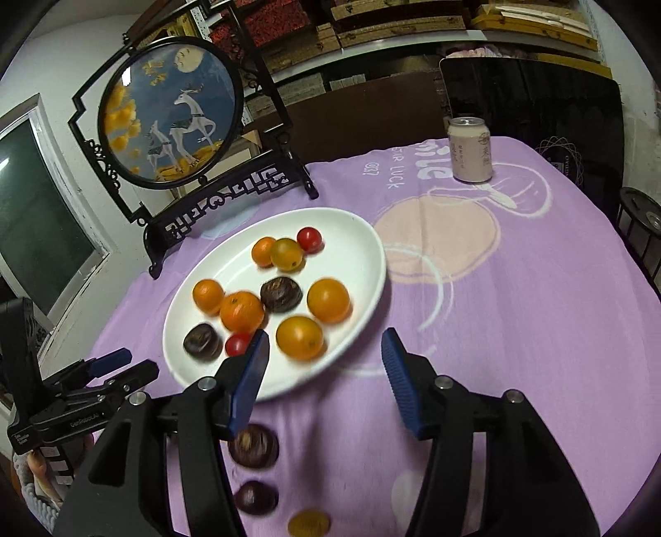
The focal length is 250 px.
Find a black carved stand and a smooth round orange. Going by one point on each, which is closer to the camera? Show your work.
Black carved stand: at (276, 168), depth ≈ 46.2 cm
Smooth round orange: at (329, 302), depth ≈ 19.9 cm
Depths: 19.9 < 46.2
Answer: smooth round orange
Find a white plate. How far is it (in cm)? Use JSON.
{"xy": [352, 256], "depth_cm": 26.6}
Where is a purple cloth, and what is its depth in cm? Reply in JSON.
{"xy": [512, 284], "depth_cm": 17.6}
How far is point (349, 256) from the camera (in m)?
0.269
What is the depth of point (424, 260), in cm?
23.8
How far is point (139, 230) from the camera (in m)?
1.131
